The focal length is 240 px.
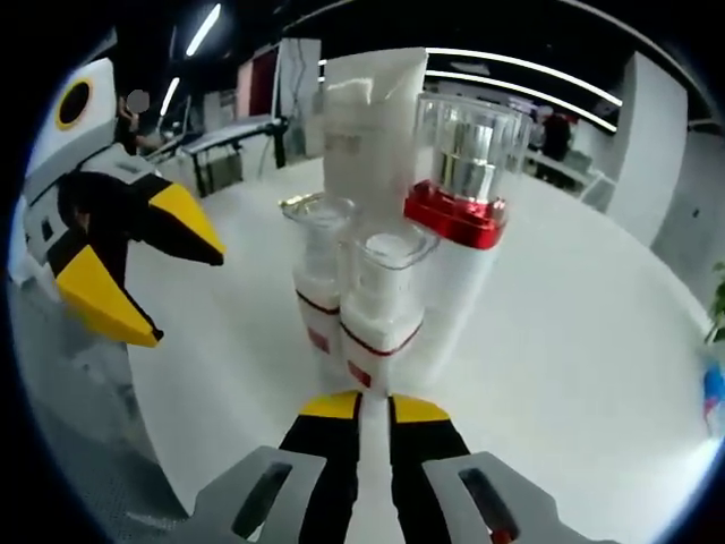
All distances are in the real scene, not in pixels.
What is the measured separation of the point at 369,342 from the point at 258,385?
11.6 cm

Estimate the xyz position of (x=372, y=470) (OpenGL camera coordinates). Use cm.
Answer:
(-0.3, -11.4, -11.3)

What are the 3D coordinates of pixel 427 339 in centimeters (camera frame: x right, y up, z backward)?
(2.5, -2.7, -11.2)

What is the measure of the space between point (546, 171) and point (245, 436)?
3.410m

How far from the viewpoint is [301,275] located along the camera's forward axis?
98 mm

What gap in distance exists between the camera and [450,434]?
0.221 ft

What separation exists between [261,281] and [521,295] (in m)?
0.284

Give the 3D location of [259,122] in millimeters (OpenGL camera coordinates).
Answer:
(-323, 442, -496)

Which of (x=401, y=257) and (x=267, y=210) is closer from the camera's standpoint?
(x=401, y=257)

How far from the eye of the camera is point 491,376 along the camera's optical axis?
0.163 meters

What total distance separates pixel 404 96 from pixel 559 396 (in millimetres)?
233

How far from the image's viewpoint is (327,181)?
0.117 meters

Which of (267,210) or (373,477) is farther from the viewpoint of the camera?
(267,210)

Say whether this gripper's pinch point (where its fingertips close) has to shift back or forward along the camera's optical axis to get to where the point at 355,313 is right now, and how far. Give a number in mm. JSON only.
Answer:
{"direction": "back", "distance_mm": 41}

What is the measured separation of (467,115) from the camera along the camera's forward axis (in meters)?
0.060

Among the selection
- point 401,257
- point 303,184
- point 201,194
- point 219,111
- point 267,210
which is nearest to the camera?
point 401,257

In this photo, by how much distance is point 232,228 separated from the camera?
1.031 ft

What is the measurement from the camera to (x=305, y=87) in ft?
9.353

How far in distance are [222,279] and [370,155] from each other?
226mm

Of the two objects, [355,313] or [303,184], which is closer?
[355,313]

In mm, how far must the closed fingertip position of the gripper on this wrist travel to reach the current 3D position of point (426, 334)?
37

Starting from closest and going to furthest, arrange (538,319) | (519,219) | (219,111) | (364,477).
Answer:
(364,477)
(538,319)
(519,219)
(219,111)

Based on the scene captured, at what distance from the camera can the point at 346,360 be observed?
0.113 m

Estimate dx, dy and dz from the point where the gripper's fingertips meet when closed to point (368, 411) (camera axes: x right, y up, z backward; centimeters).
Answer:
(-1.7, -3.0, -1.6)

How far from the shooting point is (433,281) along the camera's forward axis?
3.57 inches

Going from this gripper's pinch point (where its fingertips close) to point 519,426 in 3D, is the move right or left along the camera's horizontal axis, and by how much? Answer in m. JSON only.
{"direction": "right", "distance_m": 0.093}

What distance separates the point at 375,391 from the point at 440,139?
0.375 ft
